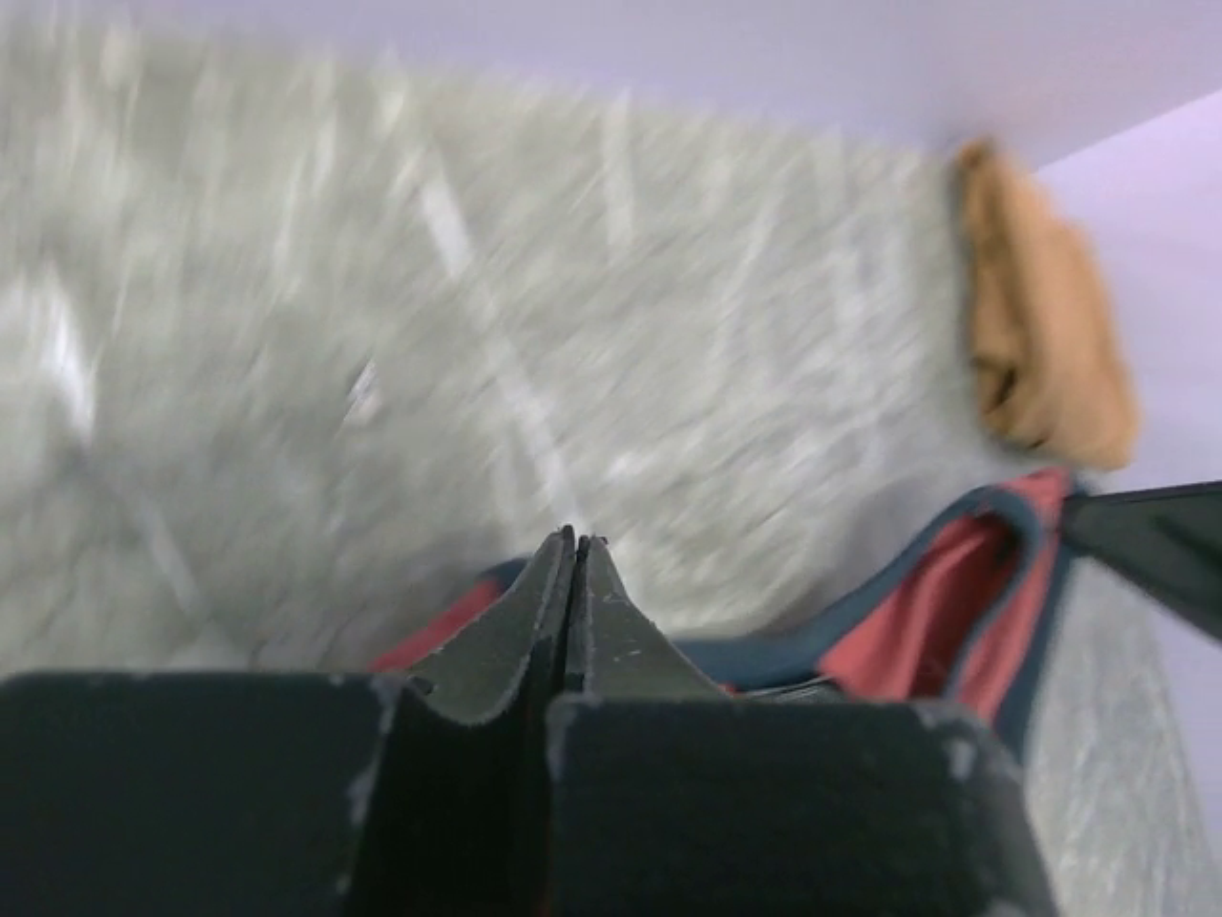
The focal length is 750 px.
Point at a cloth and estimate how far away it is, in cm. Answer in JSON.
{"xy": [1054, 392], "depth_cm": 43.6}
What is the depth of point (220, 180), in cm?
17.0
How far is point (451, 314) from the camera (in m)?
0.206
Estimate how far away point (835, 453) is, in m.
0.323
